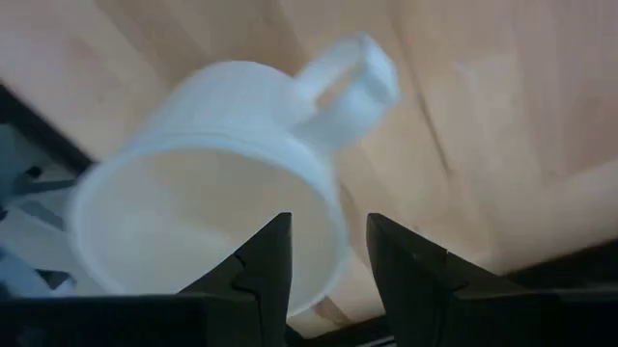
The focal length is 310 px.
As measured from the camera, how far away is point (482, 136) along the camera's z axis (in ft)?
0.540

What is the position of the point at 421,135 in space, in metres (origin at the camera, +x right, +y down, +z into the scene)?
(0.060, -0.021, 0.165)

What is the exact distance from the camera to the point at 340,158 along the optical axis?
0.569 ft

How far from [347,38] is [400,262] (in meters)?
0.095

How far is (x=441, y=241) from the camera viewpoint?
0.209 m

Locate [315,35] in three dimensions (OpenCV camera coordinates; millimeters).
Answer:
(3, -61, 137)

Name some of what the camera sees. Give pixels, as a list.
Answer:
- white mug [222,183]

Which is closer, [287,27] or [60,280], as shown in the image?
[287,27]

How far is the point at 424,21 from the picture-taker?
0.134 metres

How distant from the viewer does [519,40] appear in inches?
5.42

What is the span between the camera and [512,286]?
0.062 meters

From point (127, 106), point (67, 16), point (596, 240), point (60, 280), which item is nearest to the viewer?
point (67, 16)

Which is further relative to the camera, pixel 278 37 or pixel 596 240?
pixel 596 240

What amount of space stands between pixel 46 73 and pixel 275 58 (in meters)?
0.109

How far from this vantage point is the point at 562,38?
137 millimetres

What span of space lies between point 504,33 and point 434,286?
0.412 feet

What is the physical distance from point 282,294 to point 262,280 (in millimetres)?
21

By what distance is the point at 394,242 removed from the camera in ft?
0.278
